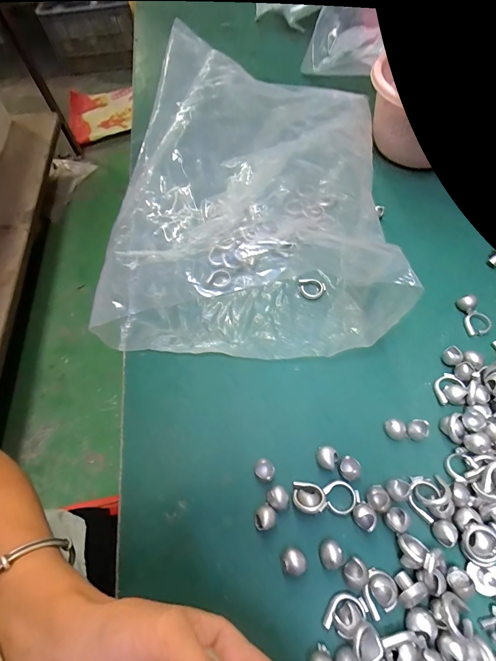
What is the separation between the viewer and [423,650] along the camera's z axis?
0.202 meters

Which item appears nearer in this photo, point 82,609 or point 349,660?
point 82,609

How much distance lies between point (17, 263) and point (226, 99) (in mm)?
951

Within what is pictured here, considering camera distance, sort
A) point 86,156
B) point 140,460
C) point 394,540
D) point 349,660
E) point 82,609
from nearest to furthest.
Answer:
point 82,609
point 349,660
point 394,540
point 140,460
point 86,156

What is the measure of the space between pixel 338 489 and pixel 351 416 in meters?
0.058

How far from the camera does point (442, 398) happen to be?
0.279 m

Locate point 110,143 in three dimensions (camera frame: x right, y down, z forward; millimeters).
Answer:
(-609, -830, 1477)

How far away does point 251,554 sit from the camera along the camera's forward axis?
0.778 feet

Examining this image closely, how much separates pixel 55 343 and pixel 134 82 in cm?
90.6

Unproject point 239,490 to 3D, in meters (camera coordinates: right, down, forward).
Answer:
(-0.006, 0.121, 0.253)

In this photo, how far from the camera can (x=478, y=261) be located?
36.0cm

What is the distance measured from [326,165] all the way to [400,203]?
0.496 ft

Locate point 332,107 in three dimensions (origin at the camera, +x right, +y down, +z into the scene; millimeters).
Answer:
(108, -286, 428)

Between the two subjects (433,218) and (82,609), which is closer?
(82,609)

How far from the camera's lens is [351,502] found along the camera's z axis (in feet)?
0.811

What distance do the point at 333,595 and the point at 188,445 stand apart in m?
0.144

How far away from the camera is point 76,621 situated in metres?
0.170

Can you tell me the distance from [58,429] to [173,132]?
99.1 centimetres

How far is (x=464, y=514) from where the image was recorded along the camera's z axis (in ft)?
0.772

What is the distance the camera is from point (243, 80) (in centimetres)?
37.9

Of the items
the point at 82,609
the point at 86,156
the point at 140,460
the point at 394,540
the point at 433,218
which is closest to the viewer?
the point at 82,609

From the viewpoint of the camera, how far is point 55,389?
3.452ft
